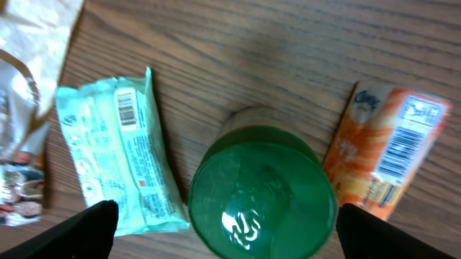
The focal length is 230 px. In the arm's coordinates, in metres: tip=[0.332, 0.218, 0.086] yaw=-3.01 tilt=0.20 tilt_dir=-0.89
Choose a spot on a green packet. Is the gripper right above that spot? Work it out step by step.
Green packet: pixel (108, 114)
Where the gripper would land: (229, 204)
Gap right in the picture ~ -0.099 m
Gap up in the picture ~ 0.023 m
Picture right, in the arm's axes = (cos(yaw), sin(yaw)) = (cos(-3.01), sin(-3.01)) = (-0.991, -0.131)
Picture up, in the arm's axes = (-sin(yaw), cos(yaw)) = (0.131, -0.991)
Move = gap right * picture right + gap up * picture up = -0.099 * (-0.991, -0.131) + 0.023 * (0.131, -0.991) = (0.101, -0.010) m
Goal = tip + move = (0.332, 0.218) + (0.101, -0.010) = (0.433, 0.208) m
Length of the move = sqrt(0.101**2 + (-0.010)**2) = 0.101 m
Lined up (within 0.02 m)? 0.101 >= 0.02, so no
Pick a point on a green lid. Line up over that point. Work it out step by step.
Green lid: pixel (263, 203)
Where the gripper would land: (229, 204)
Gap right in the picture ~ 0.014 m
Gap up in the picture ~ 0.001 m
Picture right, in the arm's axes = (cos(yaw), sin(yaw)) = (cos(-3.01), sin(-3.01)) = (-0.991, -0.131)
Picture up, in the arm's axes = (-sin(yaw), cos(yaw)) = (0.131, -0.991)
Move = gap right * picture right + gap up * picture up = 0.014 * (-0.991, -0.131) + 0.001 * (0.131, -0.991) = (-0.014, -0.003) m
Goal = tip + move = (0.332, 0.218) + (-0.014, -0.003) = (0.318, 0.215) m
Length of the move = sqrt((-0.014)**2 + (-0.003)**2) = 0.014 m
Lined up before the move (within 0.02 m)? 0.014 < 0.02, so yes
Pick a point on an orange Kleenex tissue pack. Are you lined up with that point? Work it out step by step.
Orange Kleenex tissue pack: pixel (394, 118)
Where the gripper would land: (229, 204)
Gap right in the picture ~ 0.079 m
Gap up in the picture ~ 0.033 m
Picture right, in the arm's axes = (cos(yaw), sin(yaw)) = (cos(-3.01), sin(-3.01)) = (-0.991, -0.131)
Picture up, in the arm's axes = (-sin(yaw), cos(yaw)) = (0.131, -0.991)
Move = gap right * picture right + gap up * picture up = 0.079 * (-0.991, -0.131) + 0.033 * (0.131, -0.991) = (-0.074, -0.043) m
Goal = tip + move = (0.332, 0.218) + (-0.074, -0.043) = (0.258, 0.175) m
Length of the move = sqrt((-0.074)**2 + (-0.043)**2) = 0.086 m
Lined up (within 0.02 m)? 0.086 >= 0.02, so no
